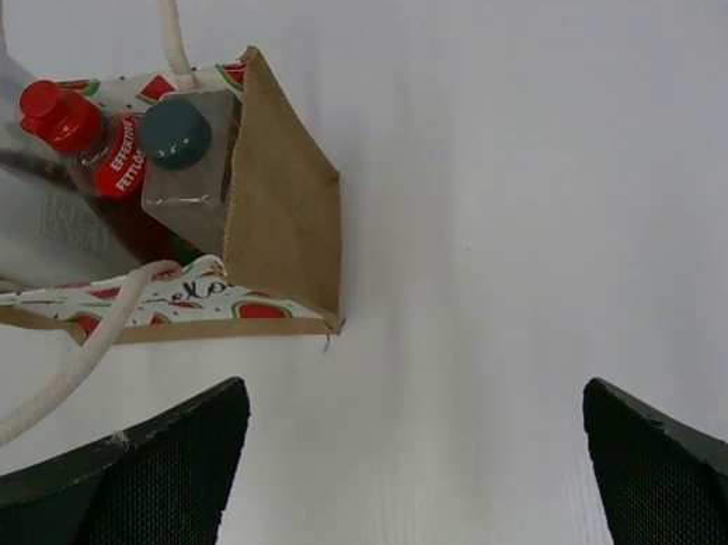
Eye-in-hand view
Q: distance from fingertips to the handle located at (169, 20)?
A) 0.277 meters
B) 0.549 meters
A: A)
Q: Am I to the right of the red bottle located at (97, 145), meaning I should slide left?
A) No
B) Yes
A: B)
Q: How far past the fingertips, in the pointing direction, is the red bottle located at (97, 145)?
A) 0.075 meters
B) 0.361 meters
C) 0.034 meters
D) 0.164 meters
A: D)
